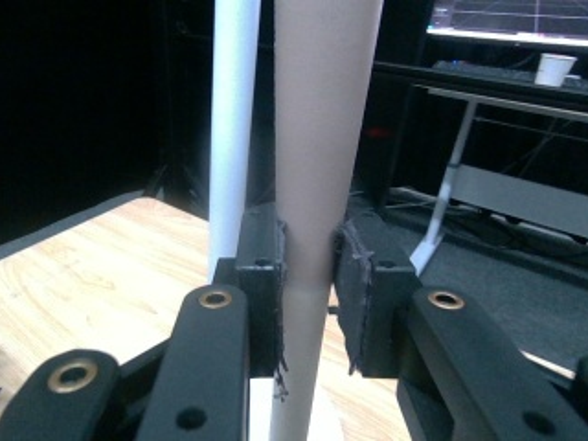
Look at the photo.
Q1. Where in the image do you see a white pole, and how far from the camera (in m)? It may not be in the frame, in which case answer "unknown".
A1. x=234, y=118, 0.17m

Q2. Find the depth of the spot at x=315, y=142. A rough figure will do.
A2. From where the picture was taken, the spot at x=315, y=142 is about 0.08m away.

Q3. Which is the more faraway one, the paper cup or the spot at x=195, y=337? It may not be in the frame, in which case answer "unknown".
A3. For the paper cup versus the spot at x=195, y=337, the deeper object is the paper cup.

